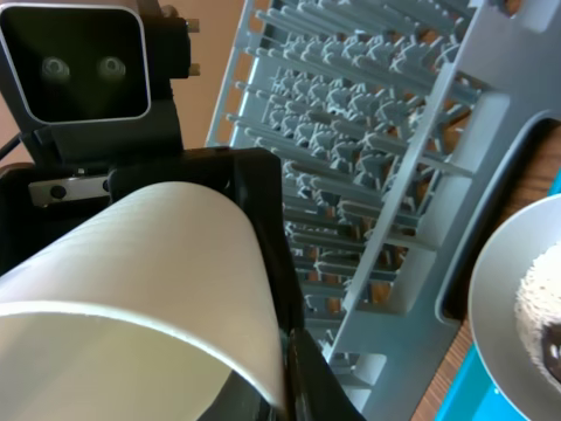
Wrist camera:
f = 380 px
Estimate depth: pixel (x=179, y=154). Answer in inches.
approximately 6.3 in
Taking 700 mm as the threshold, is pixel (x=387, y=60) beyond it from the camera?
no
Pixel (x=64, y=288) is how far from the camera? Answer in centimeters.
approximately 6.1 cm
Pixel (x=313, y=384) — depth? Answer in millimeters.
approximately 65 mm
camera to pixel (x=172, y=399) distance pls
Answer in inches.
approximately 4.3 in
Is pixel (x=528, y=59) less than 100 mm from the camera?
no
